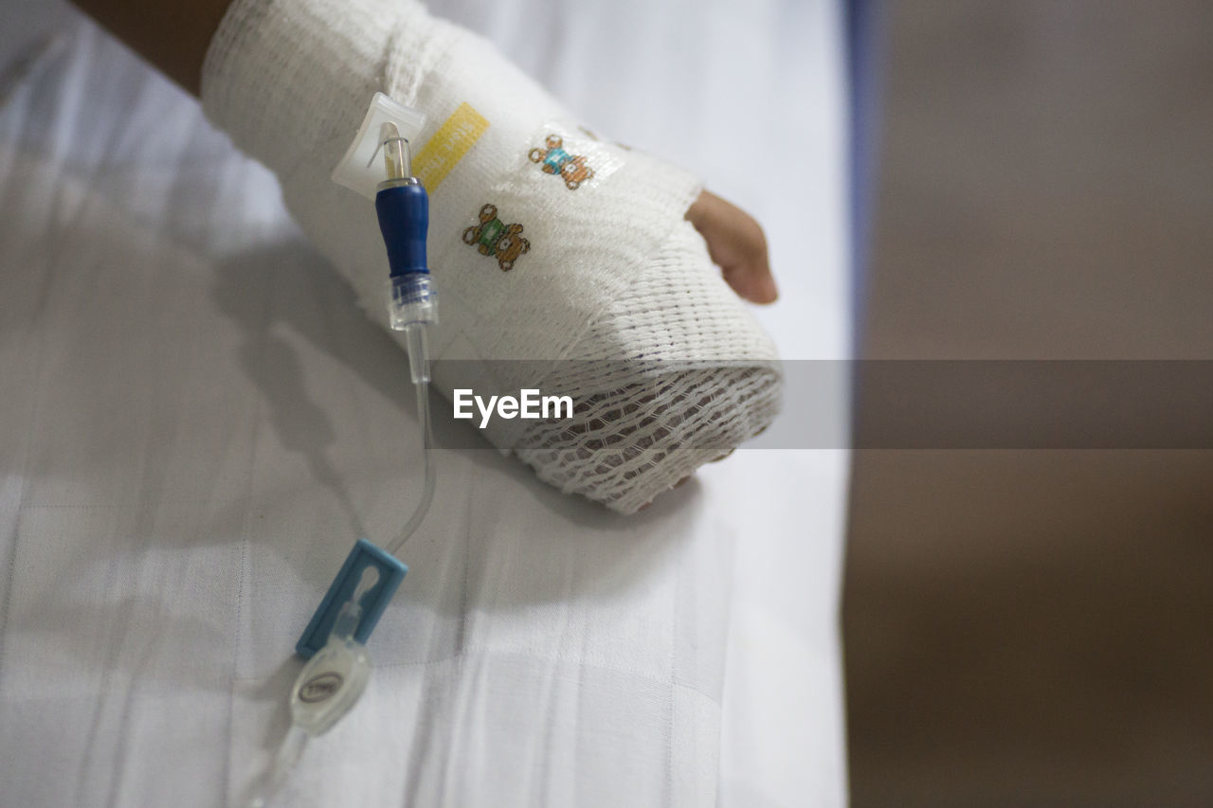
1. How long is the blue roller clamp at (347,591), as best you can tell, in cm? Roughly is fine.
3 cm.
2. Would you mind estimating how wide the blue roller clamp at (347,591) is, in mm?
13 mm.
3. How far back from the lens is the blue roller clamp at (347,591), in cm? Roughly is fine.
23 cm.
